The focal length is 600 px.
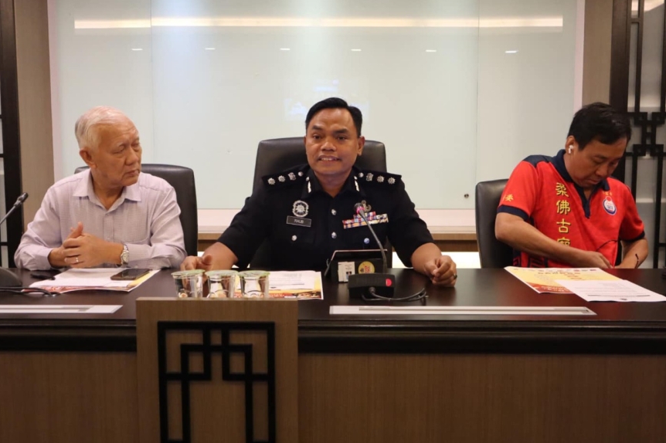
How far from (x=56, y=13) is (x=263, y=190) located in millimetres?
2556

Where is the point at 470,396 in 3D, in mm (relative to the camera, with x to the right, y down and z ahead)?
(258, 329, 1132)

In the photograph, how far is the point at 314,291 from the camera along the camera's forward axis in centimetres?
143

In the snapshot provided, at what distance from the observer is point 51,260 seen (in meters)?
1.73

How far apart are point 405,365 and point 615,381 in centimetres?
40

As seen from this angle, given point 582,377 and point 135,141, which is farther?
point 135,141

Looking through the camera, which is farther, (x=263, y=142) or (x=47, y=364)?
(x=263, y=142)

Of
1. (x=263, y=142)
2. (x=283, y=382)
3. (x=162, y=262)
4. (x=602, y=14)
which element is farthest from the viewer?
(x=602, y=14)

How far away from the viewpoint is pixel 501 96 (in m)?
3.75

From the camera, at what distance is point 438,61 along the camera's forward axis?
3.74 m

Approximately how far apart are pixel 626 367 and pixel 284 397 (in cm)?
64

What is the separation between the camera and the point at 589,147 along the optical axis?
2.00 metres

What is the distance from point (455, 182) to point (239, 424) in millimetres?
2945

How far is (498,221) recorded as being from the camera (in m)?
2.02

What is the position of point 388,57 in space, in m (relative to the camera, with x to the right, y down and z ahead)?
(0.34, -1.03, 3.74)

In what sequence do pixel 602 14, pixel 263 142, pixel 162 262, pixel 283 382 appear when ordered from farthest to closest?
pixel 602 14
pixel 263 142
pixel 162 262
pixel 283 382

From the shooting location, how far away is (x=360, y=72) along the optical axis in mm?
3758

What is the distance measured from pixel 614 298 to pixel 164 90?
10.2 ft

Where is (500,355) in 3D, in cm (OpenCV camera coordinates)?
(31, 25, 113)

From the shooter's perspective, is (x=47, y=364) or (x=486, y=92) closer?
(x=47, y=364)

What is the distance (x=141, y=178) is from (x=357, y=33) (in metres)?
2.13

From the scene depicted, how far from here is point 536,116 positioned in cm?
375

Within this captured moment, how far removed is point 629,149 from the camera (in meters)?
3.42
